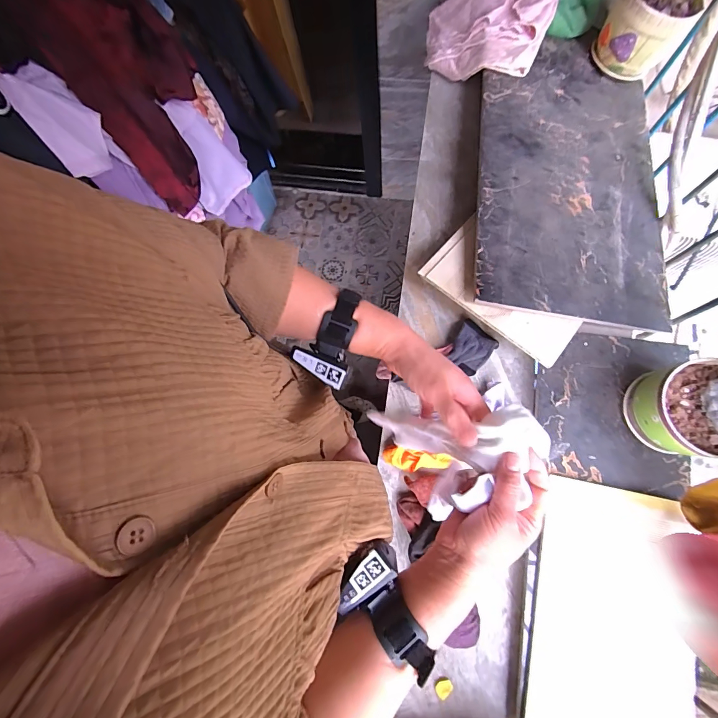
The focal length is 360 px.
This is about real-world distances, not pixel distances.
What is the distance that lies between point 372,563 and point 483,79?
859 millimetres

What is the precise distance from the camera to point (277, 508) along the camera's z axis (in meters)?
0.22

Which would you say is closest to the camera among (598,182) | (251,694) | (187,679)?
(187,679)

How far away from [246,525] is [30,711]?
4.03 inches

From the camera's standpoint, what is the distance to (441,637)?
1.024ft

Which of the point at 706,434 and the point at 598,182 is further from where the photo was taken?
the point at 598,182

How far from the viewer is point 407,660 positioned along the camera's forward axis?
0.30 metres

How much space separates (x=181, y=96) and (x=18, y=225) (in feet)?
2.29

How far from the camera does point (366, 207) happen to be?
4.990ft

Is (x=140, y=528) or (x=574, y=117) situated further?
(x=574, y=117)

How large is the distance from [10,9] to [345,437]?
769 mm

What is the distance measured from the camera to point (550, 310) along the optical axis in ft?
1.91

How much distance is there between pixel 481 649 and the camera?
1.748 ft

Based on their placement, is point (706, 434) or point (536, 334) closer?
point (706, 434)

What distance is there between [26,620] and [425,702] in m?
0.59

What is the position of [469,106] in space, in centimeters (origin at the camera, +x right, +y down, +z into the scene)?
(22.8, -52.2, 74.5)

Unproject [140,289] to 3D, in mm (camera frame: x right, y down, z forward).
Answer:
(-125, -40, 206)

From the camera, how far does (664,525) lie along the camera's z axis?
516mm

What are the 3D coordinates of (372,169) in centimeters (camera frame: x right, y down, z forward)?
(5.8, -78.8, 149.5)

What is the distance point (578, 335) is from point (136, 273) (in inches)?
24.31

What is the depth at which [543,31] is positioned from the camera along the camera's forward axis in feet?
2.37

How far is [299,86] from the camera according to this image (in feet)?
4.79

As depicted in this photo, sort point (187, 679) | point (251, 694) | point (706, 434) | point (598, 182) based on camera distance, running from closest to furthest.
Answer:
point (187, 679) → point (251, 694) → point (706, 434) → point (598, 182)
